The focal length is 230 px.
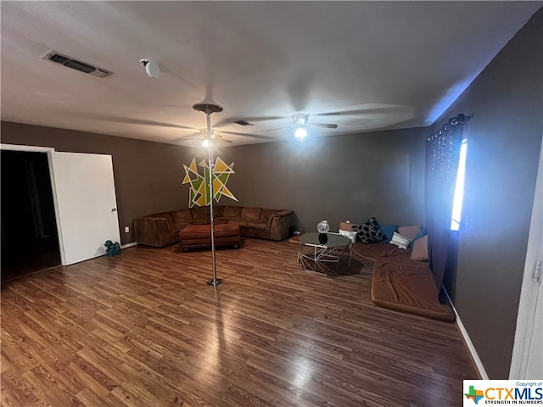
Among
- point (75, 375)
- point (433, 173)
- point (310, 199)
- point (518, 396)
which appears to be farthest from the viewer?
point (310, 199)

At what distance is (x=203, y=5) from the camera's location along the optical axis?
117cm

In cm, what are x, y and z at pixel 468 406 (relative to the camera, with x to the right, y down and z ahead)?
(122, 126, 144)

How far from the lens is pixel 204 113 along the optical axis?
10.2 feet

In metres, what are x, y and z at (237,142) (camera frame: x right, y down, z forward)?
(-0.83, -1.52, 5.74)

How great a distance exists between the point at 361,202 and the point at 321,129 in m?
1.83

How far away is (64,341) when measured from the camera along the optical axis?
2.12 m

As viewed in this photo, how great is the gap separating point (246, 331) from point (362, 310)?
4.16 ft

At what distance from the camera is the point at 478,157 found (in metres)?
1.93

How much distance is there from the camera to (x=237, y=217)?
617 cm

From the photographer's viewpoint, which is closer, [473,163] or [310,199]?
[473,163]

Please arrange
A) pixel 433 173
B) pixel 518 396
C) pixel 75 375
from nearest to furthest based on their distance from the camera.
1. pixel 518 396
2. pixel 75 375
3. pixel 433 173

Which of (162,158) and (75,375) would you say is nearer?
(75,375)

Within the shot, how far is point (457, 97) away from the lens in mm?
2656

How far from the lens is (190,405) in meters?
1.50

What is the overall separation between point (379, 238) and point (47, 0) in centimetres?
500

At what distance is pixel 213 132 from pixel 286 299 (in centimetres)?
324

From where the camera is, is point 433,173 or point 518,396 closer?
point 518,396

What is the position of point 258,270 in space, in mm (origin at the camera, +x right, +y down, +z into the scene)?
(-209, 1058, 3684)

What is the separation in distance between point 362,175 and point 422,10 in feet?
13.0

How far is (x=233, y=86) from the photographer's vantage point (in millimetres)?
2211

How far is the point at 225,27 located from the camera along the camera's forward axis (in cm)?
135

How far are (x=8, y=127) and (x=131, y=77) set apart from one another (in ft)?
9.60
